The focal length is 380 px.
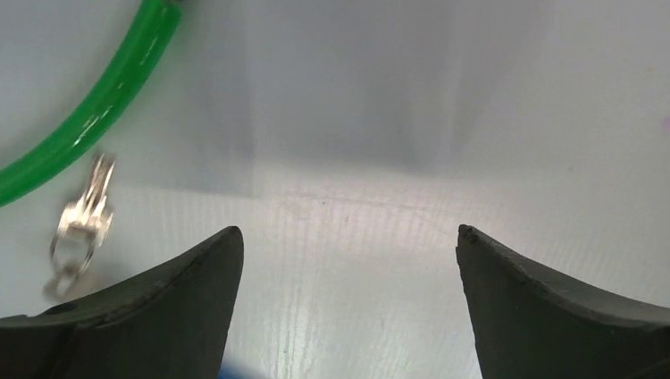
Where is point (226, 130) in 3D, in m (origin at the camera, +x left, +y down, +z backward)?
(0.043, -0.024, -0.157)

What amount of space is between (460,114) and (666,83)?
0.090m

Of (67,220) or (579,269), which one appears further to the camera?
(579,269)

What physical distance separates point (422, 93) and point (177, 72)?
0.095 metres

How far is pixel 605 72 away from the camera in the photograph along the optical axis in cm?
15.2

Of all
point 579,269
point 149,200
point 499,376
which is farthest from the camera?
point 579,269

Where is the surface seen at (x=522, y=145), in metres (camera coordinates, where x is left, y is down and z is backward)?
(-0.082, -0.019, -0.163)

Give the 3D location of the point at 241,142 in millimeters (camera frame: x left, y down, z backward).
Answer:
(38, -19, -159)

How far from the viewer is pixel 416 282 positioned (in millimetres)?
192

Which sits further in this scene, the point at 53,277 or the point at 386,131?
the point at 53,277

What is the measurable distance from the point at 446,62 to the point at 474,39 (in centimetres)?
1.3

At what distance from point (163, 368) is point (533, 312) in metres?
0.085

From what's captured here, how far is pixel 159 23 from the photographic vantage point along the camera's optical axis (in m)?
0.132

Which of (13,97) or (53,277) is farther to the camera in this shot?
(53,277)

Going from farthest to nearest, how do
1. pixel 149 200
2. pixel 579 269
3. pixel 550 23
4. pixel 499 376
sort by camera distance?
pixel 579 269 > pixel 149 200 > pixel 550 23 > pixel 499 376

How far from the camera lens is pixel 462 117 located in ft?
0.517

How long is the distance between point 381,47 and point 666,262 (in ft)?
0.623

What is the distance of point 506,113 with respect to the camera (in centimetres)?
15.7

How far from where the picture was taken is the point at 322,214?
0.174m

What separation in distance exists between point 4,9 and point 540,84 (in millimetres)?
199

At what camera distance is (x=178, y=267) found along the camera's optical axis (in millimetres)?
104

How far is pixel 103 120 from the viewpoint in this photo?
14.4cm

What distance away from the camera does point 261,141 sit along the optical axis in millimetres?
159
